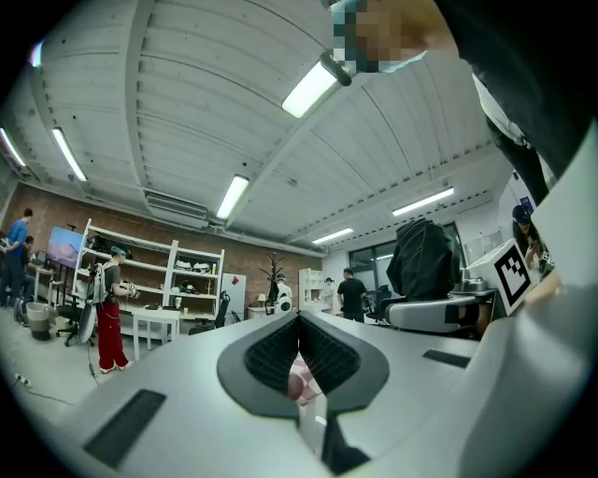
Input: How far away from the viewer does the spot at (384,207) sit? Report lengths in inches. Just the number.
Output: 117.0
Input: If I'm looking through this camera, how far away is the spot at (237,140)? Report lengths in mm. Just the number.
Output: 1503
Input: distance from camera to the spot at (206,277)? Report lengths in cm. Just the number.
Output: 284.8
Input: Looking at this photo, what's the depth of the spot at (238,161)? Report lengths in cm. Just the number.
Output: 183.4
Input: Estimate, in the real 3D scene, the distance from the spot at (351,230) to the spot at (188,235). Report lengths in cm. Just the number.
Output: 404.2
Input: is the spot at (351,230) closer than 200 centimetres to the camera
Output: No
